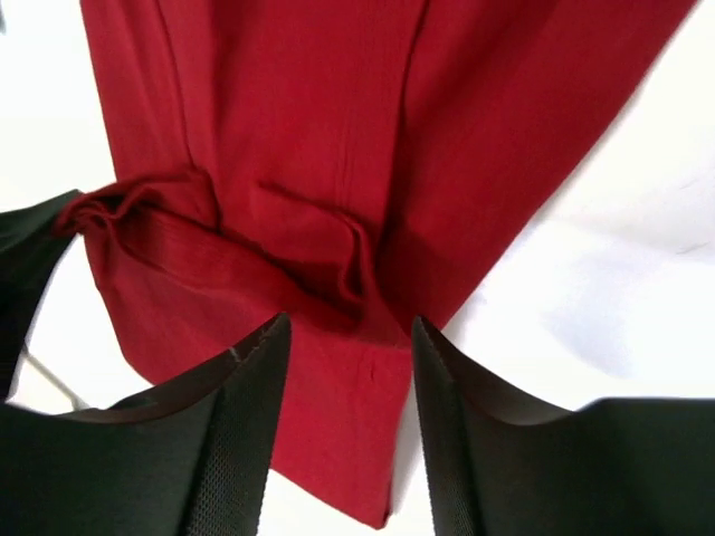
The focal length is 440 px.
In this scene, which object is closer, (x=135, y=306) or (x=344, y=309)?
(x=344, y=309)

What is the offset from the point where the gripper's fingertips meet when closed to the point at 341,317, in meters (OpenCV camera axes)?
(-0.008, 0.008, 0.076)

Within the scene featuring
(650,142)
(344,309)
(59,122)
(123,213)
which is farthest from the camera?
(59,122)

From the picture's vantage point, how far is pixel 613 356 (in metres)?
0.173

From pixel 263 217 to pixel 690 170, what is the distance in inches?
7.11

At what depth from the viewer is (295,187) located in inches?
8.42

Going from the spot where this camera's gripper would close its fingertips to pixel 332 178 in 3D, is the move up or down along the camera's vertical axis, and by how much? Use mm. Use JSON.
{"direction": "up", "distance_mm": 59}

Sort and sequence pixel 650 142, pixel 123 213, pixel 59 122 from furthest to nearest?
pixel 59 122, pixel 123 213, pixel 650 142

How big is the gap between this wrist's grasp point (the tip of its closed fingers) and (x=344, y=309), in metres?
0.076

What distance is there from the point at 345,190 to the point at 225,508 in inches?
5.59

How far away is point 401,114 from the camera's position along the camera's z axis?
6.75 inches

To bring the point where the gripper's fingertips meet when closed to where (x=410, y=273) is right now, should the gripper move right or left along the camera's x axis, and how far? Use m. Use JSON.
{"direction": "right", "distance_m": 0.026}

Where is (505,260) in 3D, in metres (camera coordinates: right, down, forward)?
(0.057, -0.002, 0.182)

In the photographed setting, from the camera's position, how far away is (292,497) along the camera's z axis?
0.378 m

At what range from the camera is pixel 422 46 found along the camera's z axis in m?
0.156

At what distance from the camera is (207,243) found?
0.250m

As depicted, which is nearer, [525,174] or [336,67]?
[525,174]

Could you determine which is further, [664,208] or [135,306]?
[135,306]

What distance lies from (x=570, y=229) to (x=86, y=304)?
0.468 meters

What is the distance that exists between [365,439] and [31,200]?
1.298 ft

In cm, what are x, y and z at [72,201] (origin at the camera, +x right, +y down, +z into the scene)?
(-17.6, -3.8, 25.8)

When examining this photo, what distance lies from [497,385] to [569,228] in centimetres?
9.8

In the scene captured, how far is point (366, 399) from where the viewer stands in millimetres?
240

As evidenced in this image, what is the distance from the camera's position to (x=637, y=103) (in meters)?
0.136

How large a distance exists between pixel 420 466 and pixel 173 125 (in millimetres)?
249

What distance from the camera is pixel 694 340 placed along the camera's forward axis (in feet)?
0.508

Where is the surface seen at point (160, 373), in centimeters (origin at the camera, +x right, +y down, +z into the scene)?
(-17.4, 9.1, 36.5)
